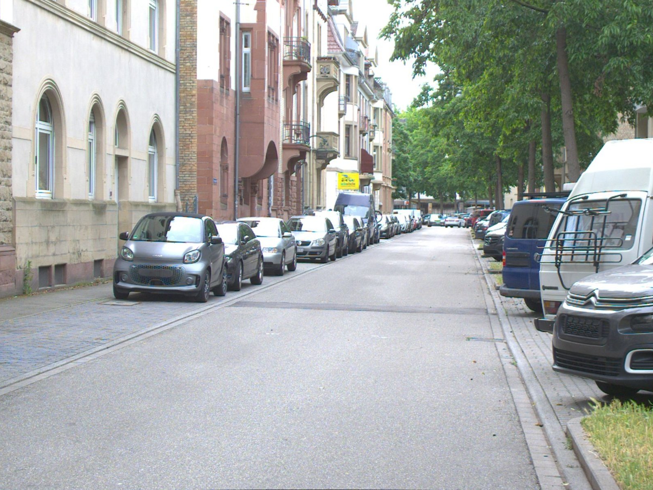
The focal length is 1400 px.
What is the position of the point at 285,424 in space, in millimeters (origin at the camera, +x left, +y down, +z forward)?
(317, 1390, 10888)

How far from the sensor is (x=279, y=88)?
1873 inches

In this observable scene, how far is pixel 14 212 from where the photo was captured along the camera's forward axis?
2317 cm

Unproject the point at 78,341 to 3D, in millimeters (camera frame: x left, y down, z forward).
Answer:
(3015, 1170, 17008)

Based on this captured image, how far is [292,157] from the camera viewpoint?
50763mm

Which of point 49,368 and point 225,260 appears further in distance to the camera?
point 225,260

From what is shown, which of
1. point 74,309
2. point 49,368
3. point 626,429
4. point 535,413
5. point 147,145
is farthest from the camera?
point 147,145

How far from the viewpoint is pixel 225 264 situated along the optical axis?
82.2 ft

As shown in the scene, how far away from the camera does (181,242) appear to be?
2458 cm

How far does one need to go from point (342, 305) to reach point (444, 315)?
7.51 feet

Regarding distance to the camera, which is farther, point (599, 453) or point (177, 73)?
point (177, 73)

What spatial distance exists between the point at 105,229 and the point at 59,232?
3249 millimetres

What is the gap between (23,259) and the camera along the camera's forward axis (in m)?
23.5

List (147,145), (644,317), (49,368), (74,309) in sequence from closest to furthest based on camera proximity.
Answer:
1. (644,317)
2. (49,368)
3. (74,309)
4. (147,145)

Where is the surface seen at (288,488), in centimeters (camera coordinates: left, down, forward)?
(23, 144, 836)

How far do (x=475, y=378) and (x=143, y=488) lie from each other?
675 centimetres

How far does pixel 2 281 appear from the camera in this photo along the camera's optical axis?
73.9ft

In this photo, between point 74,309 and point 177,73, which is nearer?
point 74,309

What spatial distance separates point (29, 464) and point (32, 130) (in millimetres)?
15823

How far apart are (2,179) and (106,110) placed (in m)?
7.16

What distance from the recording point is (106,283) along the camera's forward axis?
28.8m

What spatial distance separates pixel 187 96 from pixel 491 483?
29596 millimetres

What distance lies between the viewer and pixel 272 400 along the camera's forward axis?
1235 centimetres
